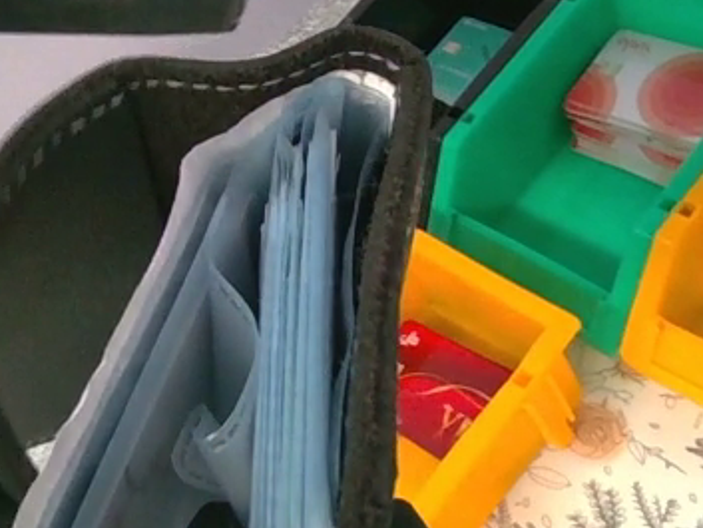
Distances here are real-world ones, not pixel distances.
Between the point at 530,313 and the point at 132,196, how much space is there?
0.272m

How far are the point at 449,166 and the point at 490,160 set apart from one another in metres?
0.030

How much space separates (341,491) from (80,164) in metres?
0.068

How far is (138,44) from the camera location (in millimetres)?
638

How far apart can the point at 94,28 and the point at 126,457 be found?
3.32 inches

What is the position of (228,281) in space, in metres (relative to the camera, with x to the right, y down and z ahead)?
(-0.013, 0.002, 0.089)

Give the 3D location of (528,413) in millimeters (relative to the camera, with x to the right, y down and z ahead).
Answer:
(75, 63, 370)

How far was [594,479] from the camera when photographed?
1.333 ft

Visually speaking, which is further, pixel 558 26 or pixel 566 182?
pixel 566 182

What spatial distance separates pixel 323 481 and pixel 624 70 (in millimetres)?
436

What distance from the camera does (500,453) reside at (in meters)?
0.375

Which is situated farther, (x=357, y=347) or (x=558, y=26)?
(x=558, y=26)

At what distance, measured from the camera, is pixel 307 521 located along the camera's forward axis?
71 millimetres

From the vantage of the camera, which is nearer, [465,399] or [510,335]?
[510,335]

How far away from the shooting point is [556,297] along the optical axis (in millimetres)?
426

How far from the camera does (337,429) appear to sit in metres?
0.076

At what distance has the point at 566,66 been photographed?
1.536 feet

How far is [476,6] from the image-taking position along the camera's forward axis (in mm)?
559

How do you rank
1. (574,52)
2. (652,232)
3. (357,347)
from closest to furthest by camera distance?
(357,347) < (652,232) < (574,52)

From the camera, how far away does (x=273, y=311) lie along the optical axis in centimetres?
8.1

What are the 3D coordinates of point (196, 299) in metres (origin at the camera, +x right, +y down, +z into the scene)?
(-0.016, 0.004, 0.089)

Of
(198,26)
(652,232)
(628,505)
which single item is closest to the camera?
(198,26)
